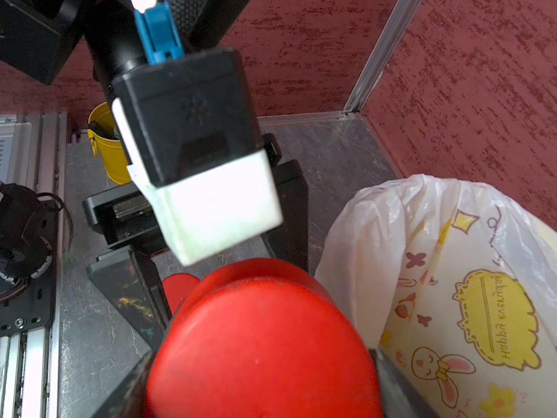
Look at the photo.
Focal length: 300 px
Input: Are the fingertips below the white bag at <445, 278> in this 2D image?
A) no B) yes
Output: B) yes
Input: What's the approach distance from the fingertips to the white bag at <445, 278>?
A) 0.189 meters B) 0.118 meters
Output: A) 0.189 meters
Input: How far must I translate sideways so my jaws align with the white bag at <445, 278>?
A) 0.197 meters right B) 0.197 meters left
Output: A) 0.197 meters right
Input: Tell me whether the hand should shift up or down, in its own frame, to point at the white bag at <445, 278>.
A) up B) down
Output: B) down
